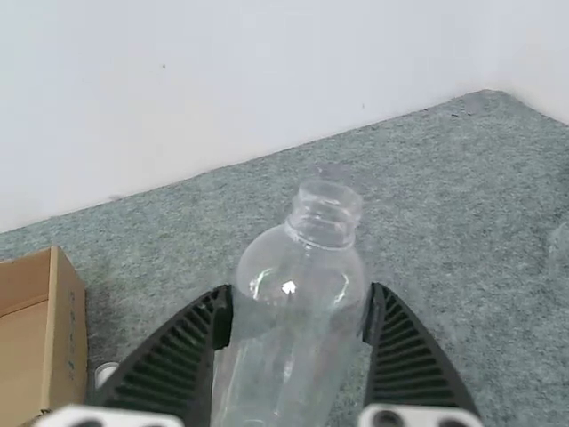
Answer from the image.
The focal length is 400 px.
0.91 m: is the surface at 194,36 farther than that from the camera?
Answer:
no
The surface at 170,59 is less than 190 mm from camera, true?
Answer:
no
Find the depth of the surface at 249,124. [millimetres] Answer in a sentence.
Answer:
The surface at 249,124 is at a depth of 481 mm.
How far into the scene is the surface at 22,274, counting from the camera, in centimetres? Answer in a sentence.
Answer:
Relative to the camera, the surface at 22,274 sits at a depth of 33.0 cm.
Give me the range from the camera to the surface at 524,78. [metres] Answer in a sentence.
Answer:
Relative to the camera, the surface at 524,78 sits at a depth of 0.533 m.
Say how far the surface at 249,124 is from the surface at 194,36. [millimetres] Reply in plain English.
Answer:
Straight-line distance, the surface at 249,124 to the surface at 194,36: 114 mm.
